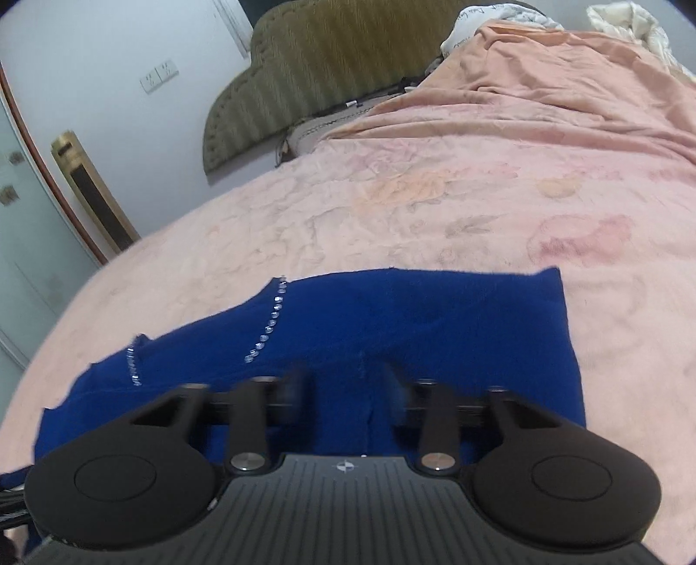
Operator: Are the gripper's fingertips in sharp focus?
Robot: No, they look blurry.
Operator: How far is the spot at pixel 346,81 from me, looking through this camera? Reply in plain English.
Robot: I'd say 117.2 cm.
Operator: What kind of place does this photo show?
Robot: It shows a bedroom, with the camera looking across a bed.
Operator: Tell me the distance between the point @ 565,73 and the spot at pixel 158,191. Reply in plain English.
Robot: Just about 150.6 cm.
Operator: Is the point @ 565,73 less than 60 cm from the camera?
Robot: Yes.
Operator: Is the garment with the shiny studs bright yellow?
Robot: No, it's blue.
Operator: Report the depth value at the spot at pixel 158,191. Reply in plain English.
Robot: Around 124.4 cm.
